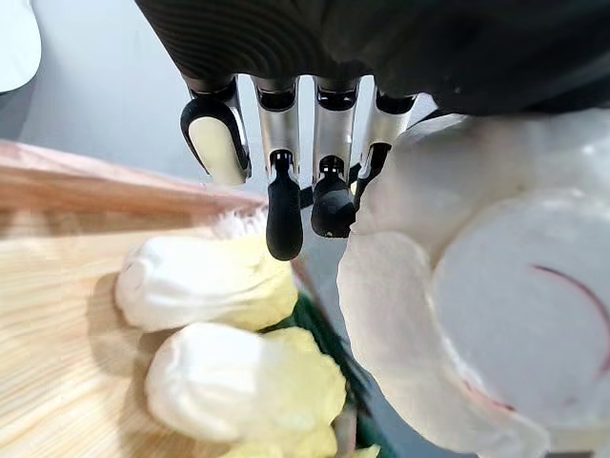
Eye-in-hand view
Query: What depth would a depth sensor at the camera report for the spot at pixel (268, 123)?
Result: 12.2 centimetres.
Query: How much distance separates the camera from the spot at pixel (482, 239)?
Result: 6.1 centimetres.
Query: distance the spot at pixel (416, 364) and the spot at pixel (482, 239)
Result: 3.6 centimetres.
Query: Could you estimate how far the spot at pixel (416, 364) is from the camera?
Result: 7.5 centimetres.
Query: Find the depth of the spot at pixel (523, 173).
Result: 6.6 centimetres.
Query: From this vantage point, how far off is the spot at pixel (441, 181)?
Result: 6.6 centimetres.
